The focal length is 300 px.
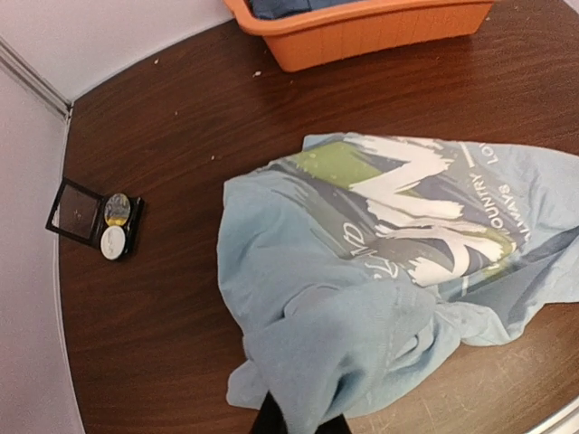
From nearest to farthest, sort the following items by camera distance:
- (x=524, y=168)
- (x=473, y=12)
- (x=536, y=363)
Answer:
1. (x=536, y=363)
2. (x=524, y=168)
3. (x=473, y=12)

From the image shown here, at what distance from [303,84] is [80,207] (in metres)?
0.334

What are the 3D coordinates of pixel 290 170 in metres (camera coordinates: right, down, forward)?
(-0.005, -0.047, 0.255)

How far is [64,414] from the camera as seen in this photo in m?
0.261

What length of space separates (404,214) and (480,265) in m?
0.084

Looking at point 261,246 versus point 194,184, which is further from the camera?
point 194,184

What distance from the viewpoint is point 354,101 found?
345 mm

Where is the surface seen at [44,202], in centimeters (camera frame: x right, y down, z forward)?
(-41.3, -4.0, 37.9)

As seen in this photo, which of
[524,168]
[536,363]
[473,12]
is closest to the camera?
[536,363]

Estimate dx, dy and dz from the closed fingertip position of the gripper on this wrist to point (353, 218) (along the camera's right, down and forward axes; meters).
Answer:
(0.045, -0.060, 0.156)

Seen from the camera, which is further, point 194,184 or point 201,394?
point 194,184

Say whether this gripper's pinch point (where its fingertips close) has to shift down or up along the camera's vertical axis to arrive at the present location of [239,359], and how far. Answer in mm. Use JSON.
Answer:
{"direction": "down", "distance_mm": 77}

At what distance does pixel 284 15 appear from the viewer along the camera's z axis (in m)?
0.339

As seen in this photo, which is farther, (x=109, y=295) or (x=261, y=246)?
(x=109, y=295)

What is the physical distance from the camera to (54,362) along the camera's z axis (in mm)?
287

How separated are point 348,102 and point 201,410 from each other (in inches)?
15.12

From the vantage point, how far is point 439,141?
0.279 m

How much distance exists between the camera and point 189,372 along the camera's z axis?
0.276 metres

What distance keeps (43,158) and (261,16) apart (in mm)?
439

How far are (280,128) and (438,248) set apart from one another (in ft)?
0.726

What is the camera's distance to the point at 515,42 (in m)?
0.347

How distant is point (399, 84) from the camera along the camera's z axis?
1.131 ft

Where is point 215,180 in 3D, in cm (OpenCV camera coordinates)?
(-9.4, -5.3, 34.0)

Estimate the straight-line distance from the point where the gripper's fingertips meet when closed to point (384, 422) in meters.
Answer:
0.206

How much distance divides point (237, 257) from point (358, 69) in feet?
0.975

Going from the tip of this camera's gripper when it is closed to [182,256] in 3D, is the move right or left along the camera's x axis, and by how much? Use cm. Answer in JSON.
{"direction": "left", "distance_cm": 12.7}

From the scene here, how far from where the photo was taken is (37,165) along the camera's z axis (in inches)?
15.13
